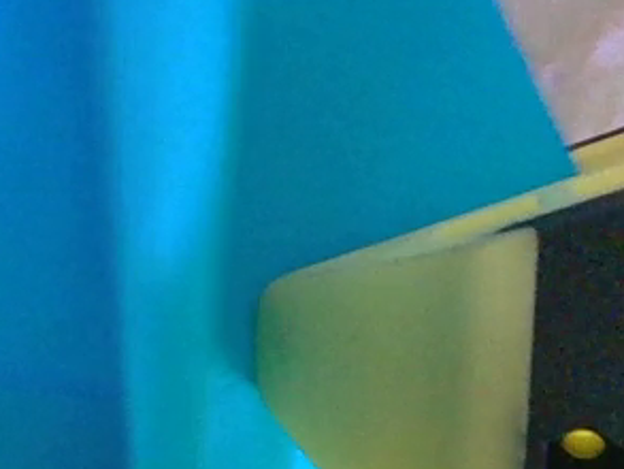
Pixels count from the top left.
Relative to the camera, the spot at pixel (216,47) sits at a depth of 9.5 cm.
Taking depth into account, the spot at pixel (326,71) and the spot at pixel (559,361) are 5.1 cm apart.
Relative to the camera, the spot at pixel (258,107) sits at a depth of 9.8 cm.
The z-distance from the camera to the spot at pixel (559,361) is 6.5 cm.
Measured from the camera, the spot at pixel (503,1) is 13.1 cm away.
